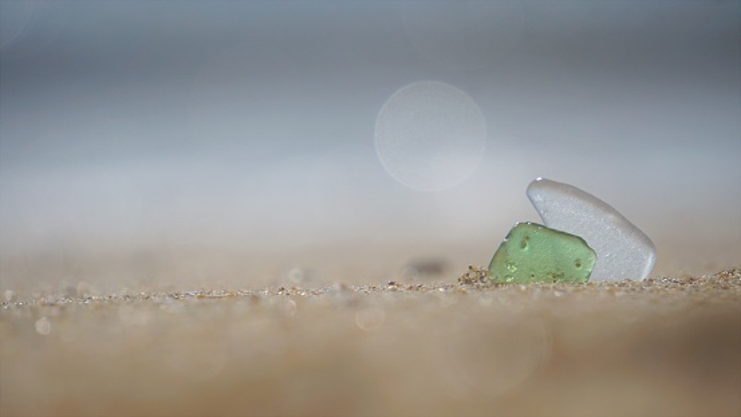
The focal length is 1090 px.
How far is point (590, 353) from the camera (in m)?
0.108
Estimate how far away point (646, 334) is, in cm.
10.9
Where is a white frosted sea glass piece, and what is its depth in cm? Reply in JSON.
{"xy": [595, 229], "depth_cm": 17.5}
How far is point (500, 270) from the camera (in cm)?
17.0
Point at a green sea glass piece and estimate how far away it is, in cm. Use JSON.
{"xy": [542, 256], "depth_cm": 16.8}
